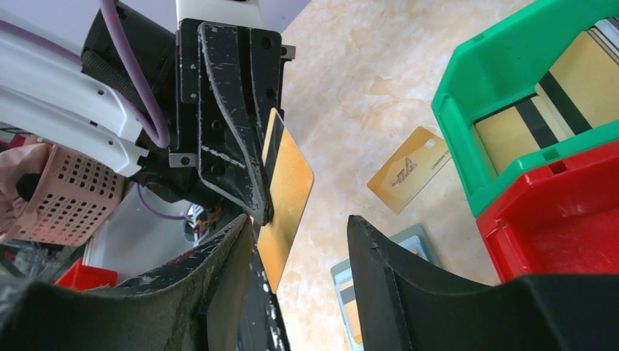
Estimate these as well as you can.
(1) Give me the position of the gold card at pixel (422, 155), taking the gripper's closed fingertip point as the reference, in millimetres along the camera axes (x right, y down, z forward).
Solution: (118, -43, 171)
